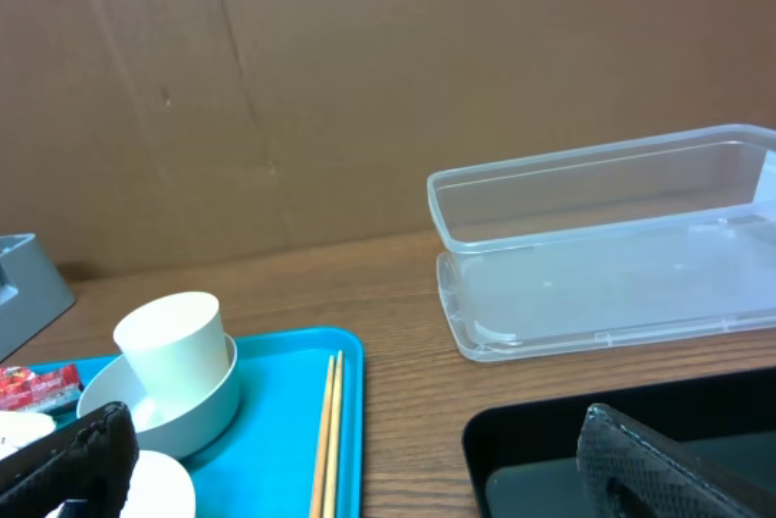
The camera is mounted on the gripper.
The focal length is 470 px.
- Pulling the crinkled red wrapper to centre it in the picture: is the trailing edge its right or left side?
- left
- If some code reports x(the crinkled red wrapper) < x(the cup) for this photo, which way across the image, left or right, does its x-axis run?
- right
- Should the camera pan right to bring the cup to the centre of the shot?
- no
